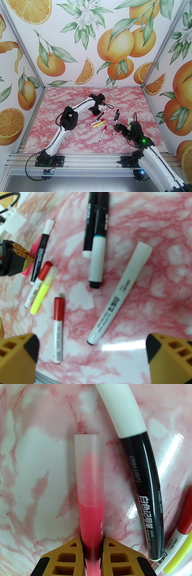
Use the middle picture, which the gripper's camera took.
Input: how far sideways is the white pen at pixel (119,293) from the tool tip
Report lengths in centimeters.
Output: It comes to 2.6 cm to the right.
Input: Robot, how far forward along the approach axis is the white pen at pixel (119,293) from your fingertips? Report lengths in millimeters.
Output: Roughly 53 mm ahead of the tips.
